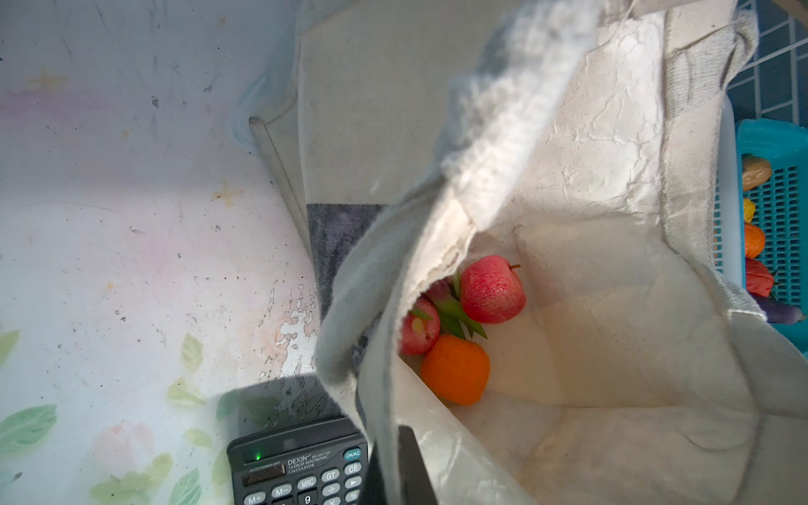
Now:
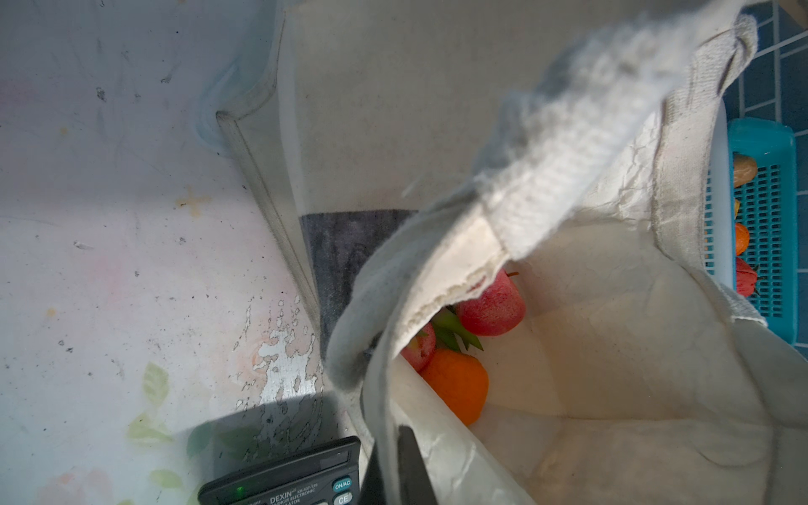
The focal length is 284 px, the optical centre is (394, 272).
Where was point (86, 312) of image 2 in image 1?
[137, 287]
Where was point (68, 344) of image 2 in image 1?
[122, 313]
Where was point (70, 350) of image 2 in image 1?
[123, 319]
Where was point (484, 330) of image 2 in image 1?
[485, 318]
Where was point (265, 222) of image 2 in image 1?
[289, 214]
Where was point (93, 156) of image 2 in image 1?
[147, 154]
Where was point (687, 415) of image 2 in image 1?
[678, 399]
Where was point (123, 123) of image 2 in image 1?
[172, 126]
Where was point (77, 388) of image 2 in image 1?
[128, 352]
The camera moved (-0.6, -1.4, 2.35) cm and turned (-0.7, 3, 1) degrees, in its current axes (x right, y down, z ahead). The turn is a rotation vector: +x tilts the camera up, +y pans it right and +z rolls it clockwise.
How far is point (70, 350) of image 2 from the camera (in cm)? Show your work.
Same point in image 1: (123, 319)
Lens distortion: small
With the camera's turn undone = (123, 319) rotated by (0.7, -3, -1) degrees = (95, 323)
Parallax in y = 323 - 350 = -27 px
Pixels from centre = 323 - 272 = 51 px
Depth = (focal length * move down - pixels from centre * move ahead) / parallax = (284 * (-1.4) - 51 * 2.35) / (-27) = (-397.6 - 119.85) / (-27) = -517.45 / (-27) = 19.2 cm
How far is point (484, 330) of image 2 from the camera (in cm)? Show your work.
Same point in image 1: (485, 318)
Lens distortion: small
With the camera's turn undone = (485, 318) rotated by (0.7, -3, -1) degrees = (469, 312)
Parallax in y = 312 - 330 = -18 px
Pixels from centre = 312 - 272 = 40 px
Depth = (focal length * move down - pixels from centre * move ahead) / parallax = (284 * (-1.4) - 40 * 2.35) / (-18) = (-397.6 - 94) / (-18) = -491.6 / (-18) = 27.3 cm
